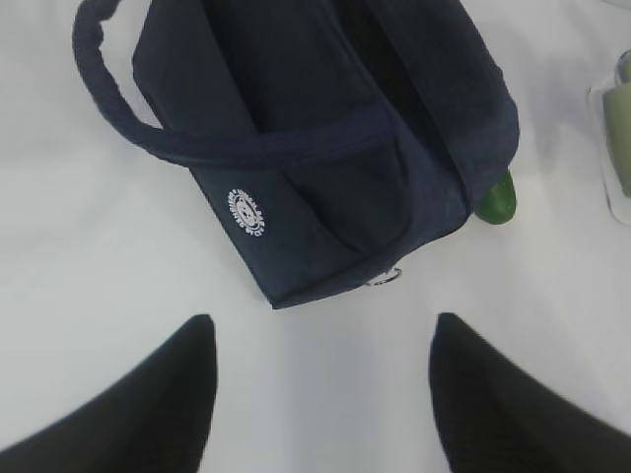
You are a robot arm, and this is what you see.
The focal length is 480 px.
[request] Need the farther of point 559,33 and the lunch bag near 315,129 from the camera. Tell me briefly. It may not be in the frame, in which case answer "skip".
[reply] The farther one is point 559,33.
